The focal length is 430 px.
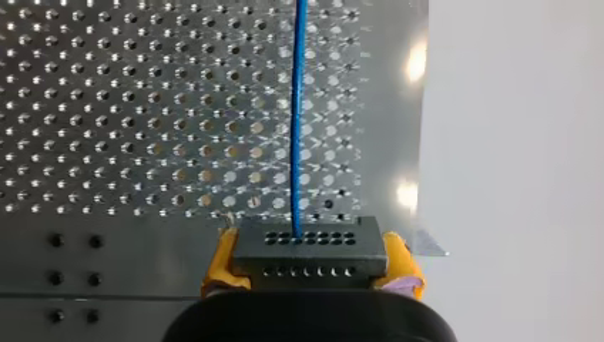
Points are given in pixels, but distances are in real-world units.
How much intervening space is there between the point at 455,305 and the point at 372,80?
212 mm

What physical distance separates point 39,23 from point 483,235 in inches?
15.88

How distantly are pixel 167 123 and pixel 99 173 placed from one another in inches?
2.63

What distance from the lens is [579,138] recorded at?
14.76 inches

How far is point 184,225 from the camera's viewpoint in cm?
34.3

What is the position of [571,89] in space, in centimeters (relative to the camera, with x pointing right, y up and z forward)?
(22.9, 8.0, 36.8)

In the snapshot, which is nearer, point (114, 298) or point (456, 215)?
point (114, 298)

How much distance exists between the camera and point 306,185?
13.56 inches

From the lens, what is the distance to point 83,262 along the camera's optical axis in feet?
1.121

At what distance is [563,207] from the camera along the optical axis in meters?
0.381

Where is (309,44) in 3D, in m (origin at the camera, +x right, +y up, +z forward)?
(0.005, 0.109, 0.339)

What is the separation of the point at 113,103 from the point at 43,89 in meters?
0.054

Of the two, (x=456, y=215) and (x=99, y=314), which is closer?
(x=99, y=314)

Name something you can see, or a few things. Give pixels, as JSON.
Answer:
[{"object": "connector", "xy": [309, 252]}]

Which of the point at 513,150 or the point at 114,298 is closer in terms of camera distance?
the point at 114,298

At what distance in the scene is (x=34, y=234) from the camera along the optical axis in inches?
13.37

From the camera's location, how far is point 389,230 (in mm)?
348

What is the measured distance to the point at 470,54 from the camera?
0.359 metres
